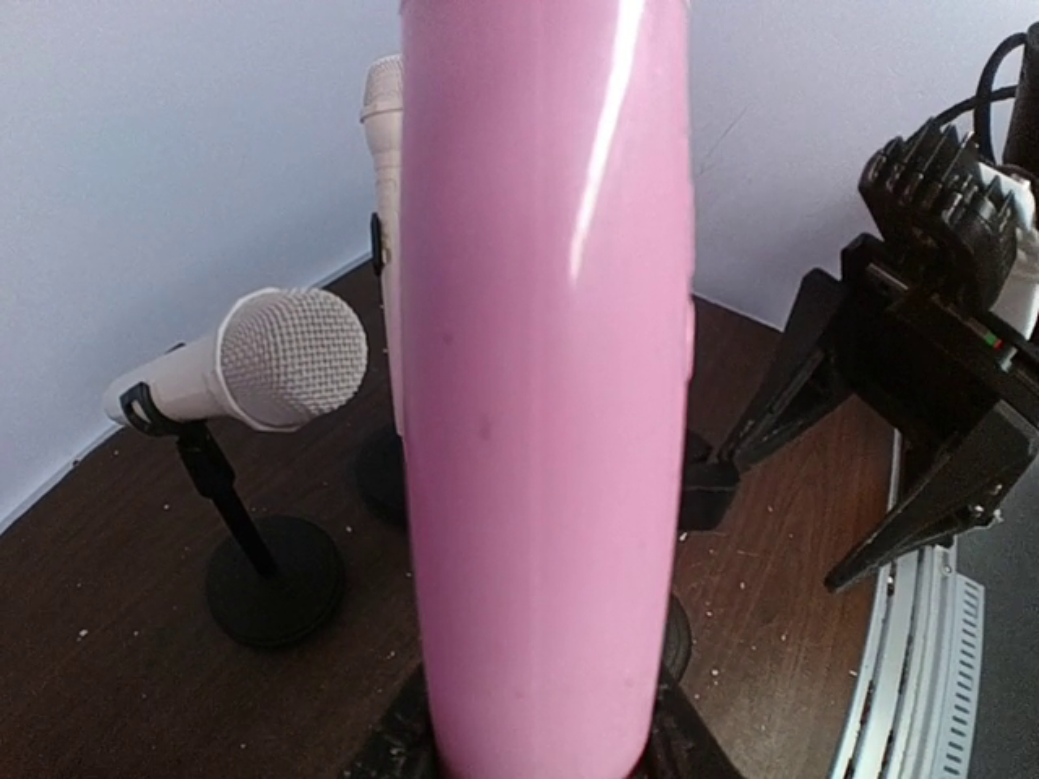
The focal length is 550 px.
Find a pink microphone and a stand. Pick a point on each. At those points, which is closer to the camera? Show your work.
Pink microphone: at (546, 210), depth: about 4.7 cm
Stand: at (268, 596), depth: about 34.8 cm
Depths: 4.7 < 34.8
Answer: pink microphone
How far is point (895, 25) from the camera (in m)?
0.413
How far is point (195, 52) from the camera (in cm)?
39.2
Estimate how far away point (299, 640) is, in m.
0.340
